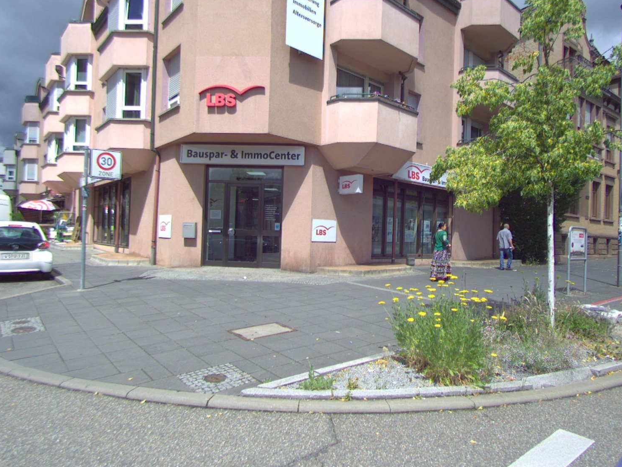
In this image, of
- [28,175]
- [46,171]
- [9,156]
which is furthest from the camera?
[9,156]

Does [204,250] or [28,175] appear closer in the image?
[204,250]

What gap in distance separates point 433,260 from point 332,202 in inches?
132

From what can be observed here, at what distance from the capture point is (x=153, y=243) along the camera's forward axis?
13234mm

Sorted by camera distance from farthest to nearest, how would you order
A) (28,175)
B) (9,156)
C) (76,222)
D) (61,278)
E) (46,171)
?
(9,156)
(28,175)
(46,171)
(76,222)
(61,278)

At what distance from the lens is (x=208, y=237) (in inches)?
512

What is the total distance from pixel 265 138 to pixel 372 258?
5.08m

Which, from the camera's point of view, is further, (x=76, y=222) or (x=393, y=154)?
(x=76, y=222)

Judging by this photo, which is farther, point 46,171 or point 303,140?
point 46,171

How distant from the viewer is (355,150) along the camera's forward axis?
37.9 ft

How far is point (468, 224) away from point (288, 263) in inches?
362

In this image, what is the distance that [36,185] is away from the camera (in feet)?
105

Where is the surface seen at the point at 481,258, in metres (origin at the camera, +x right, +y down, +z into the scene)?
(7.27, 1.02, 17.67)

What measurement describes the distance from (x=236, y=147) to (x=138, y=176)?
193 inches

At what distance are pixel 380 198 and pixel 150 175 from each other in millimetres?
7878

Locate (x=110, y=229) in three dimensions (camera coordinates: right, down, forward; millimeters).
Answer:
(-8631, -183, 18136)

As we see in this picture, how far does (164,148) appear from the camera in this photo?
43.0ft

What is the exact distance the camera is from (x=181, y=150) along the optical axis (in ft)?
40.1

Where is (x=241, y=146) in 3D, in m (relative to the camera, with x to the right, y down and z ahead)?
(-1.98, -2.40, 12.03)

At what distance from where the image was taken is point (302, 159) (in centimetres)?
1186

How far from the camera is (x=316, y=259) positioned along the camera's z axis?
12119 mm

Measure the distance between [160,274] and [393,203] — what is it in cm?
817

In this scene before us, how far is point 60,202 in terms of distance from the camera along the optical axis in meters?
27.8
